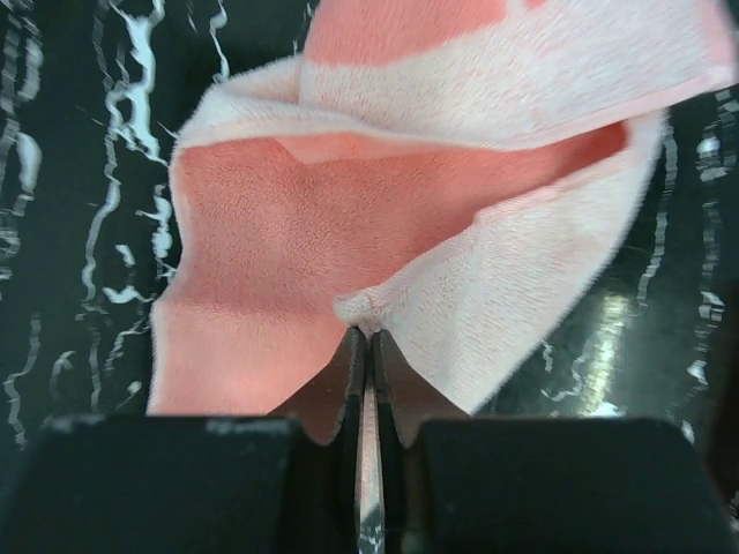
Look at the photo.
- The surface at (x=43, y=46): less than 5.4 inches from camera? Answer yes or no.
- no
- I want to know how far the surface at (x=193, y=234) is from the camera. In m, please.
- approx. 0.204 meters
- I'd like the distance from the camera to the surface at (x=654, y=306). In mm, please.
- approx. 212 millimeters
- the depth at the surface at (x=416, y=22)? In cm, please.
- approx. 17.7 centimeters
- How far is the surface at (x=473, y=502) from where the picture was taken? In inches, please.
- approx. 1.2 inches
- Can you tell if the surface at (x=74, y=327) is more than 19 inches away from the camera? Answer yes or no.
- no
